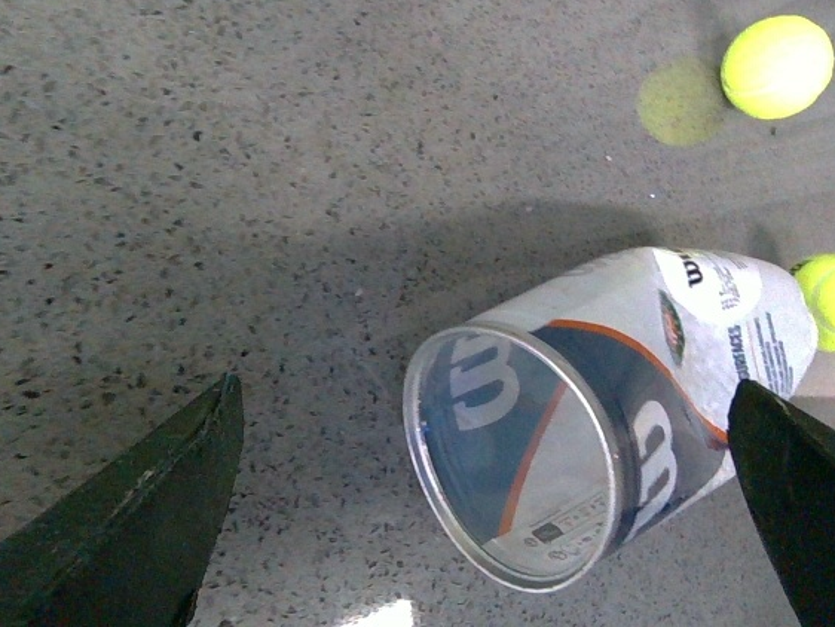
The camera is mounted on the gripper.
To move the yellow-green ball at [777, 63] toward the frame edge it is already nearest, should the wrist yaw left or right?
Left.

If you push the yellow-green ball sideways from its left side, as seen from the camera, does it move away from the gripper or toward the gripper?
Away from the gripper.

